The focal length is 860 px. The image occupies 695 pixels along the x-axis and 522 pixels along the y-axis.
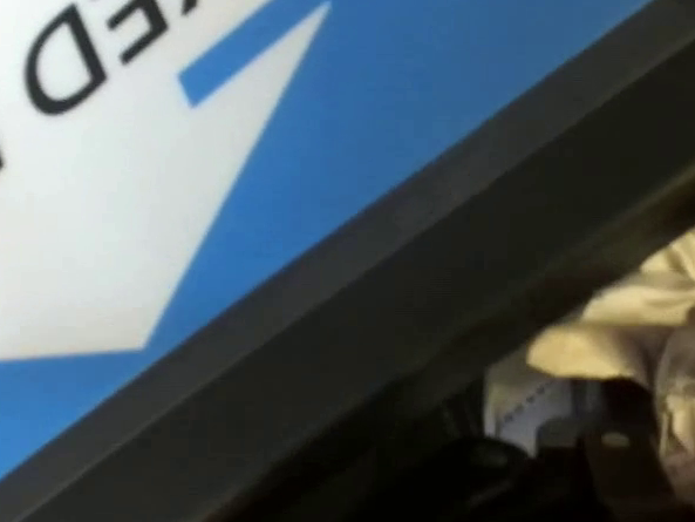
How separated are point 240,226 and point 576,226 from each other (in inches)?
1.94

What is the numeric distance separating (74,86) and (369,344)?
2.75 inches

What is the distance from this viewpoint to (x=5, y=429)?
14.3cm

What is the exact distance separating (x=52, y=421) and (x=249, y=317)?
3.7cm

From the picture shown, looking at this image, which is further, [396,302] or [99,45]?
[99,45]

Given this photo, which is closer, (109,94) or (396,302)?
(396,302)

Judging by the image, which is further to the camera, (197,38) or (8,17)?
(8,17)

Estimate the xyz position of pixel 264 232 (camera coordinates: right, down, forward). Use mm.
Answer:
(-11, -4, 126)

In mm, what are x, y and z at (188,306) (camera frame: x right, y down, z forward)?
(-22, 7, 130)

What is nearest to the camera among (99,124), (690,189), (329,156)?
(690,189)

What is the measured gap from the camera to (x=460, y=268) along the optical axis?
0.366 ft

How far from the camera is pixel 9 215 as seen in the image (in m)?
0.152

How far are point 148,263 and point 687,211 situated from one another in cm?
7.9

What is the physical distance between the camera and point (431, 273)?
0.372 ft

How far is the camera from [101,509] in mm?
132

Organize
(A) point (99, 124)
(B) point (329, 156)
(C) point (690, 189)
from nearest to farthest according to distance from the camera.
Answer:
(C) point (690, 189), (B) point (329, 156), (A) point (99, 124)

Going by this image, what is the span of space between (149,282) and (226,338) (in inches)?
0.65

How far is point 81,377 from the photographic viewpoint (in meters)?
0.138

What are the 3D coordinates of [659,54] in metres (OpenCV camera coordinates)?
(0.039, -0.026, 0.104)

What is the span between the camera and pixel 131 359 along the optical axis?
5.26 inches

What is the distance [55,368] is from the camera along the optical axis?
0.461ft

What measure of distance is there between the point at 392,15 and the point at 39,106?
0.211 feet

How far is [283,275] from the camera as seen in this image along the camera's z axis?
0.124 m
